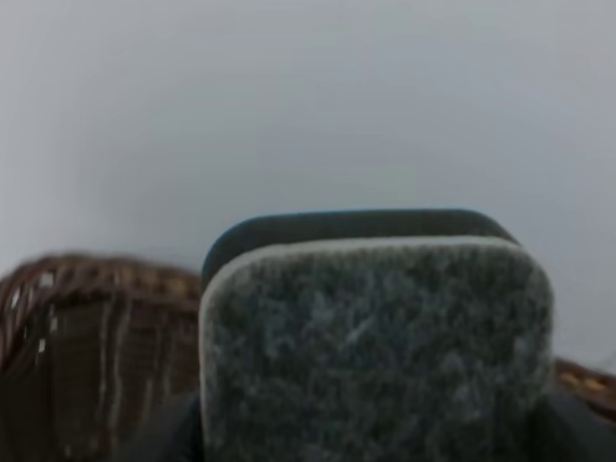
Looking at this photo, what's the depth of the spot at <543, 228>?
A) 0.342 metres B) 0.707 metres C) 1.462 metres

A)

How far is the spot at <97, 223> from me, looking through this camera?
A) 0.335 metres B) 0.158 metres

A)

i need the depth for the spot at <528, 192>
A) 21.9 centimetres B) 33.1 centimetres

B)

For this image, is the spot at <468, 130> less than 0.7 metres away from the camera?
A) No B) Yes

B)

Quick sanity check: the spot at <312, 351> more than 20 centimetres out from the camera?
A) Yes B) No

B)

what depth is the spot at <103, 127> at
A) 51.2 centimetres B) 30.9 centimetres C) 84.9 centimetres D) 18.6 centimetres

B)

